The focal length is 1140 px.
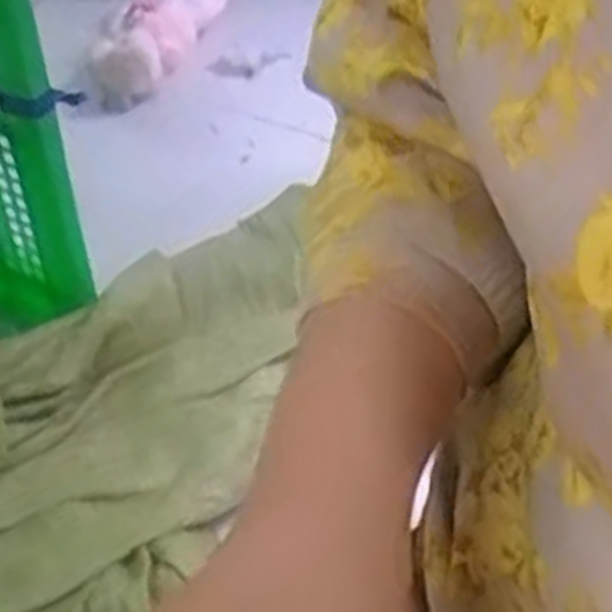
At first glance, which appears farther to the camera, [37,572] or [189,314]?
[189,314]

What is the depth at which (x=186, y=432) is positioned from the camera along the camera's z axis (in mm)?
1041

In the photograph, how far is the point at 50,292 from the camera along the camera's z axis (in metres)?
1.140

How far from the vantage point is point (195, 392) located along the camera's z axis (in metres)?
1.078

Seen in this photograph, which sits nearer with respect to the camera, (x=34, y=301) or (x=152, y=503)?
(x=152, y=503)

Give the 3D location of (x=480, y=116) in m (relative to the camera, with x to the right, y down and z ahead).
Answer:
(0.039, -0.042, 0.252)

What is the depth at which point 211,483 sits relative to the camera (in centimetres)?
97.7

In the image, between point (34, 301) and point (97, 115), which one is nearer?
point (34, 301)

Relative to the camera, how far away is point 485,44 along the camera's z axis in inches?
10.03

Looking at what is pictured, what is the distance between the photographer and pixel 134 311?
1.117 metres

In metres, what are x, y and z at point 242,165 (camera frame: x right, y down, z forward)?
(-0.077, -0.170, 1.372)

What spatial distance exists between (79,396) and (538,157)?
0.867m

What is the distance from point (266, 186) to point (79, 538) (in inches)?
22.74

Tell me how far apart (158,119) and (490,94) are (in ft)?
3.866

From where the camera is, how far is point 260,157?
1389 mm

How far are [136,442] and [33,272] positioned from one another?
0.219m

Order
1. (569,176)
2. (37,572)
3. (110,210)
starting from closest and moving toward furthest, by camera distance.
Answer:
(569,176) → (37,572) → (110,210)

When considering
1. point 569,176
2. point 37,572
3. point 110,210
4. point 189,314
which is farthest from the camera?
point 110,210

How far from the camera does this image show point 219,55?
1.480m

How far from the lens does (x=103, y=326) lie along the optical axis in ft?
3.605

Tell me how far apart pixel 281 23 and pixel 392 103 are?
1.229 m

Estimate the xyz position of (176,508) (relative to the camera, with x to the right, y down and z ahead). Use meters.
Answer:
(-0.108, 0.168, 0.961)

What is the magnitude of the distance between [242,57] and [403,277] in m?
1.204
